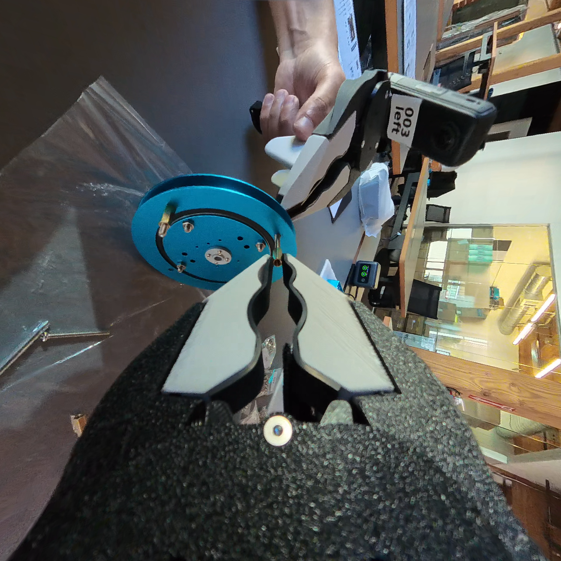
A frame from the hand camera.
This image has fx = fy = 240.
Out of the point at (465, 368) and the point at (156, 342), which one is the farther away?
Comparing the point at (156, 342) and the point at (465, 368), the more distant object is the point at (465, 368).
Which of the point at (502, 221) and the point at (194, 316) is at the front, depth-wise?
Looking at the point at (502, 221) and the point at (194, 316), what sits nearer the lens is the point at (194, 316).
How far back from the lens is the point at (75, 535)?
From the viewpoint of this photo, the point at (75, 535) is 0.04 m away.
Between the point at (475, 352) and the point at (440, 84), which is further from where the shot was taken?
Out of the point at (440, 84) and the point at (475, 352), the one further from the camera is the point at (475, 352).
